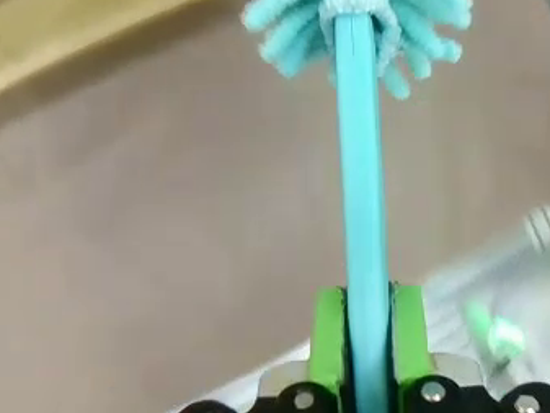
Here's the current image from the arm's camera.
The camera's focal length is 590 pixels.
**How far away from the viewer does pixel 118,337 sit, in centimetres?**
That's 71.2 cm.

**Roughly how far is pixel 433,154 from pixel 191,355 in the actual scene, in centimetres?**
40.6 cm

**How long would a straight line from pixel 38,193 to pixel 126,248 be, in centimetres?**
I'd say 13.2 cm.

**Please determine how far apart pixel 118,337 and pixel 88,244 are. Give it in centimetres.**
~12.0 cm

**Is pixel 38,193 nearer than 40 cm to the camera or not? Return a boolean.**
False

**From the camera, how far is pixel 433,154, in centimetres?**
It's roughly 76.5 cm from the lens.

